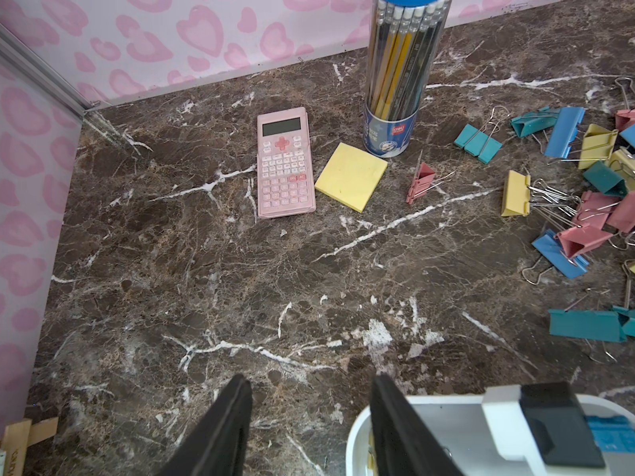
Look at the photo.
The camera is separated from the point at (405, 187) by 36.8 cm.
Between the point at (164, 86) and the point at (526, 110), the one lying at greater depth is the point at (164, 86).
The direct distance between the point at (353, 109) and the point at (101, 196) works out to 43.1 cm.
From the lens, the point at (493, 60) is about 41.0 cm away.
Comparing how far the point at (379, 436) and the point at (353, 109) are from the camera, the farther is the point at (353, 109).
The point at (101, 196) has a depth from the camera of 43.0 cm.
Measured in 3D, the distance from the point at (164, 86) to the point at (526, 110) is 61.3 cm.
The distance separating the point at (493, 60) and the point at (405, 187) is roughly 24.2 cm.
